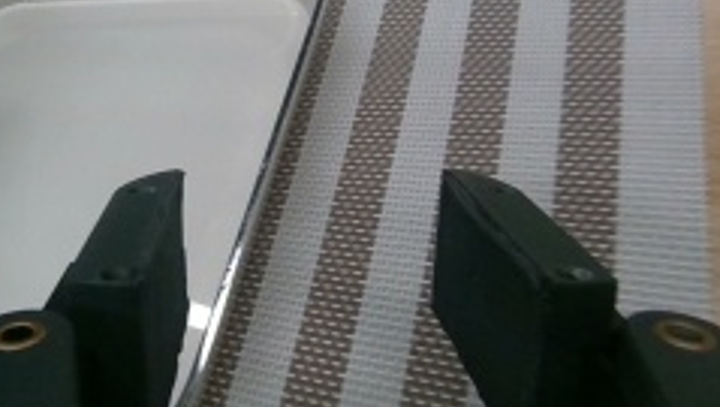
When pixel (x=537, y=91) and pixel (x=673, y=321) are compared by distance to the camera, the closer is pixel (x=673, y=321).
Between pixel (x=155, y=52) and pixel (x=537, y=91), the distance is 106 millimeters.
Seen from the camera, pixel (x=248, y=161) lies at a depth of 158 millimeters.
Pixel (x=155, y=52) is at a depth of 185 millimeters.
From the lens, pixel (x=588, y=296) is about 71 millimeters away.
